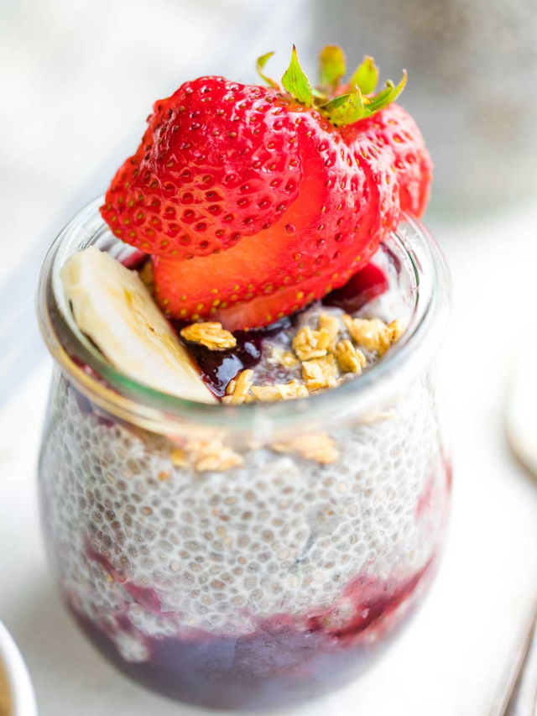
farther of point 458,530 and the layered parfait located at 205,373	Point 458,530.
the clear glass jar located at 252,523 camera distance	20.6 cm.
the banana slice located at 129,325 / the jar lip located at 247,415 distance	2.9 cm.
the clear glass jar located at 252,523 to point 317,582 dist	1.7 cm.
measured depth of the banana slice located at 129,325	21.3 cm.
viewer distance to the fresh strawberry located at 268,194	20.9 cm.
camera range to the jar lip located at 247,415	19.7 cm.
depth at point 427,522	23.1 cm.
